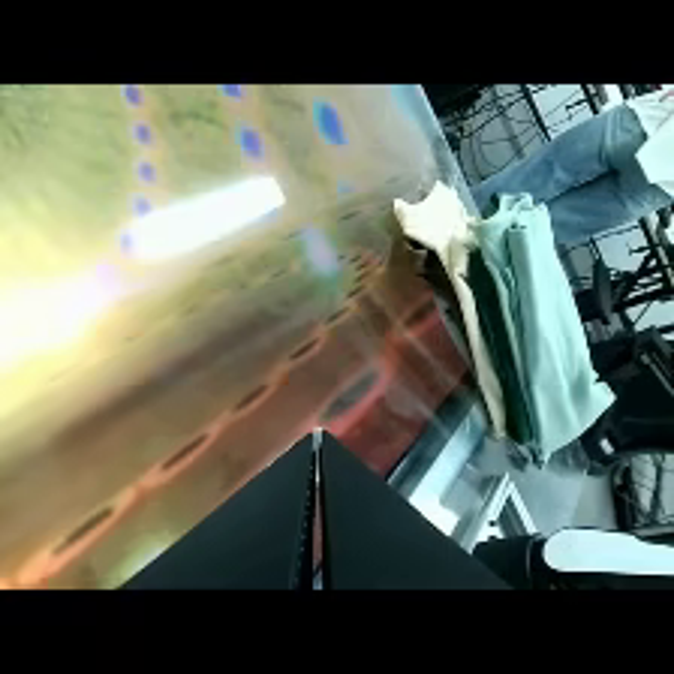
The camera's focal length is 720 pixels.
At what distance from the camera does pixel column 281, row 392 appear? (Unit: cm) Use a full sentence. The camera is separated from pixel column 281, row 392 by 67.7cm.
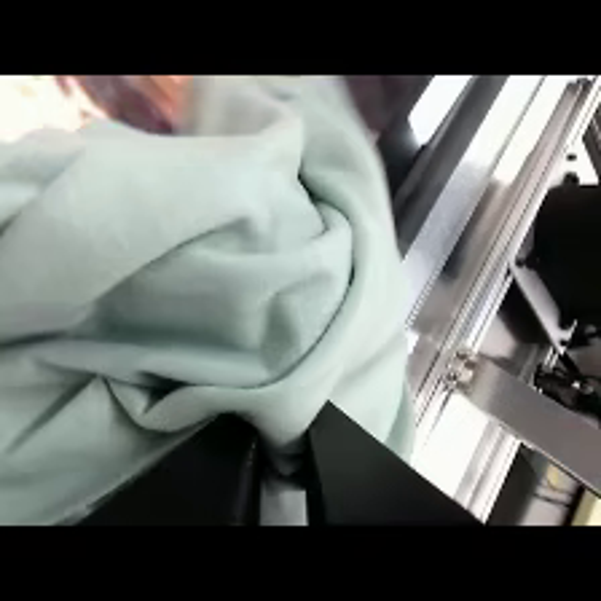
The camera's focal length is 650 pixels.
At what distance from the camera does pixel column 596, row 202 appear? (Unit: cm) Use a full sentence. The camera is separated from pixel column 596, row 202 by 54.6cm.
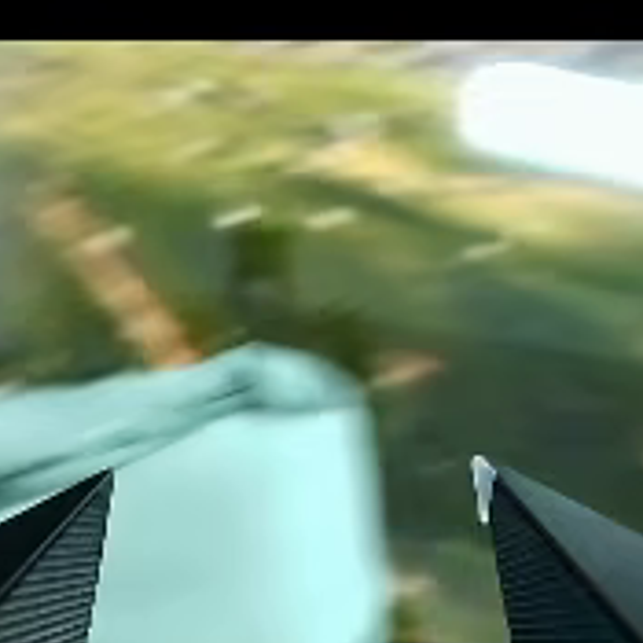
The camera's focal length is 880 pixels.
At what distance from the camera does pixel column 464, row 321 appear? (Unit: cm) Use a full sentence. The camera is separated from pixel column 464, row 321 by 34.9cm.
